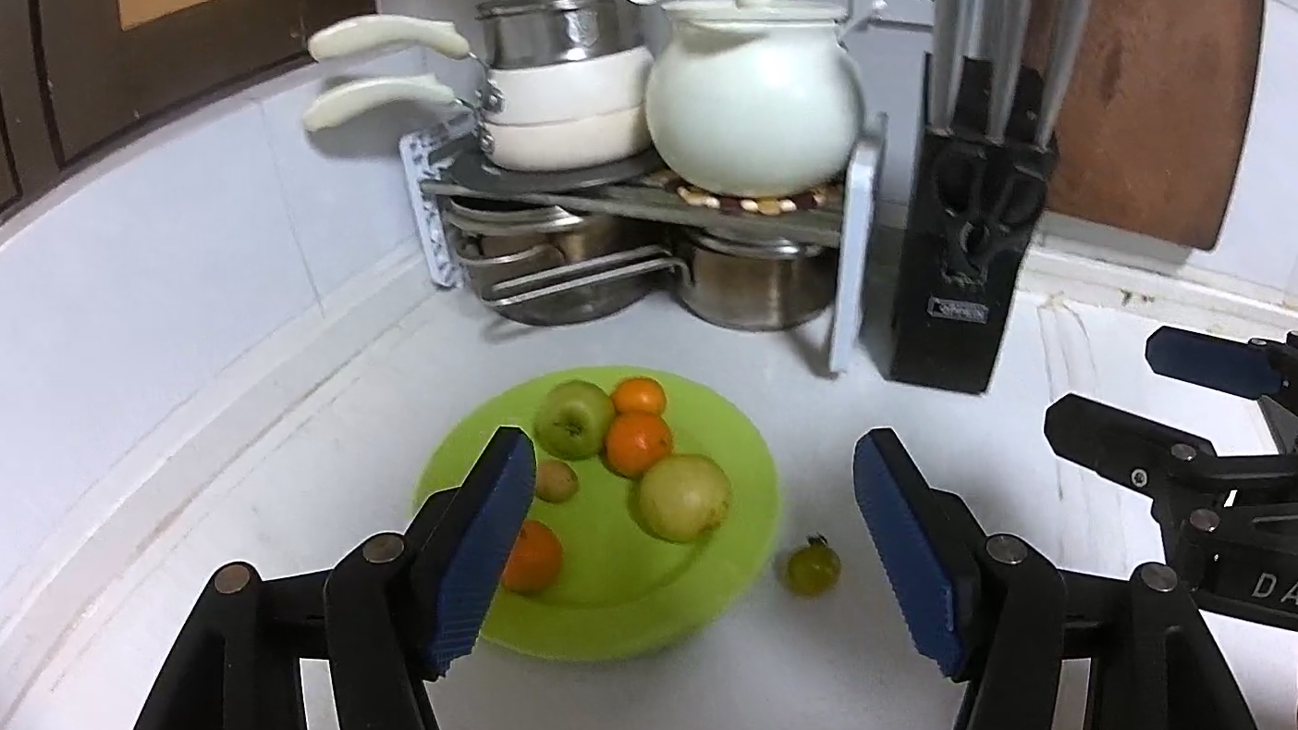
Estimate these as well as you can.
If a crop box centered on the pale green apple were slid until it was centered on the black knife block at (970, 236), would it slide left or right? right
Suppose each object is pasted where the other one was. Is the pale green apple now to the left or right of the black knife block at (970, 236)? right
